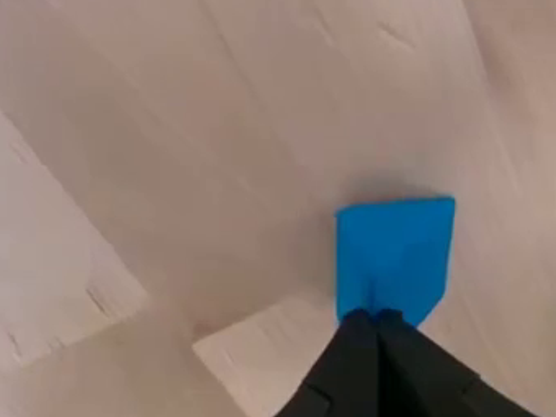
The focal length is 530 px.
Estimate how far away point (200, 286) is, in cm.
13.2
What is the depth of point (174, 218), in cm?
12.3
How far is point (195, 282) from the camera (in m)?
0.13
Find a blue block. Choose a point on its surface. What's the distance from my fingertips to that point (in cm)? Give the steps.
Where the fingertips would meet: pixel (373, 335), depth: about 10.9 cm
Blue block: pixel (396, 254), depth: about 12.0 cm
Ahead = object depth - fingertip depth = 12.0 - 10.9 = 1.1 cm
Right of the fingertips: about 0.6 cm
Down from the fingertips: about -1.6 cm
Straight-line distance = sqrt(ahead^2 + right^2 + down^2) = sqrt(1.1^2 + 0.6^2 + (-1.6)^2) = 2.0 cm
